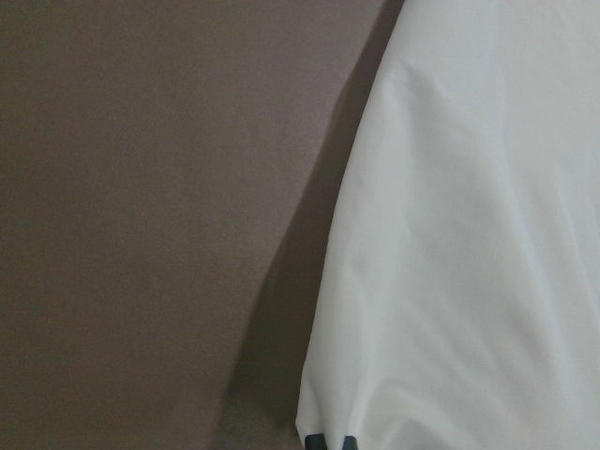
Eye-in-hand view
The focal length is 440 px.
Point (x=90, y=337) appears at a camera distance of 0.138 meters.
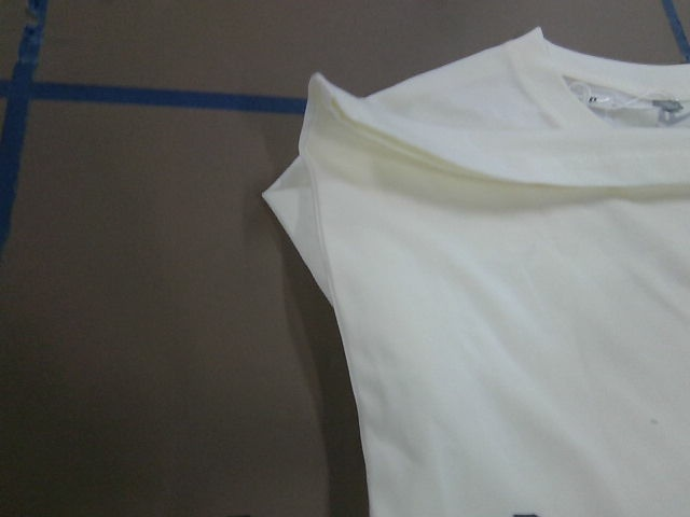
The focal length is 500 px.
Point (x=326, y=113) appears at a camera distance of 0.246 meters.
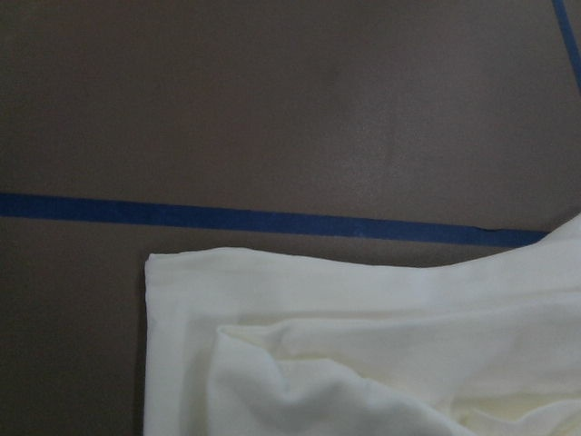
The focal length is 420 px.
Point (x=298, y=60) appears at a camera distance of 0.226 meters.
